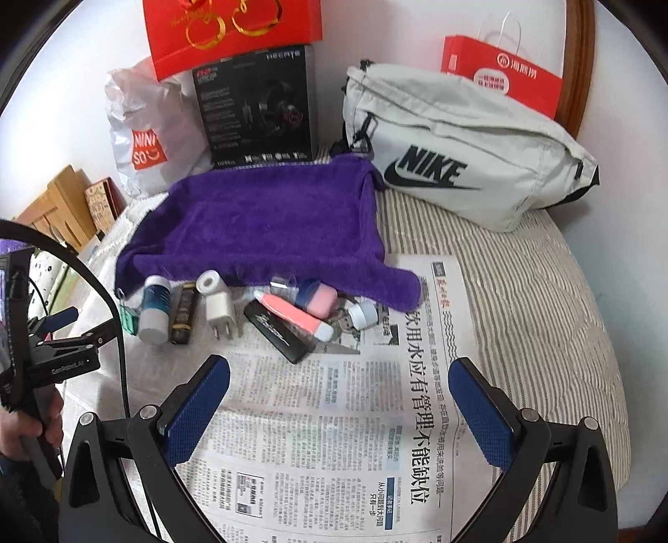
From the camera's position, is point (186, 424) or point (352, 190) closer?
point (186, 424)

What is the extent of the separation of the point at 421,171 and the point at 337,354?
26.3cm

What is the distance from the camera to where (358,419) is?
182 millimetres

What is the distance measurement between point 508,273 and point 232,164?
52.5 centimetres

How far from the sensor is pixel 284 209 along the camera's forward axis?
35.2cm

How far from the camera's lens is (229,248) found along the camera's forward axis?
307 mm

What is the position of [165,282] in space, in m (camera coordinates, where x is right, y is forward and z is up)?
(-0.207, 0.255, 0.002)

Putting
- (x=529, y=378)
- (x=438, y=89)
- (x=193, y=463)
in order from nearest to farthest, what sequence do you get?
(x=193, y=463) → (x=529, y=378) → (x=438, y=89)

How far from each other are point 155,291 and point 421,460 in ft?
1.023

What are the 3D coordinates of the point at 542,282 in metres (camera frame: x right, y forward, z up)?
(0.276, 0.271, 0.001)

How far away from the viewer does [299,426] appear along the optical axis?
17.9 cm

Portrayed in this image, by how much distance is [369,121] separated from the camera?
311 mm

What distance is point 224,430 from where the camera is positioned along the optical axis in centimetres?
17.6

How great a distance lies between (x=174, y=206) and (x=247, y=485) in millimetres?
405

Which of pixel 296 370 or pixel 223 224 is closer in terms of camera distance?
pixel 296 370

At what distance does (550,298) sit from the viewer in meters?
0.254

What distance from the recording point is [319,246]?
0.305 metres

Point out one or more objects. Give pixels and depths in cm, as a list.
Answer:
- striped bedcover (522, 313): 24.4 cm
- black headset box (259, 108): 36.0 cm
- white Miniso bag (146, 137): 30.7 cm
- grey Nike bag (459, 154): 27.6 cm
- purple towel (267, 222): 33.6 cm
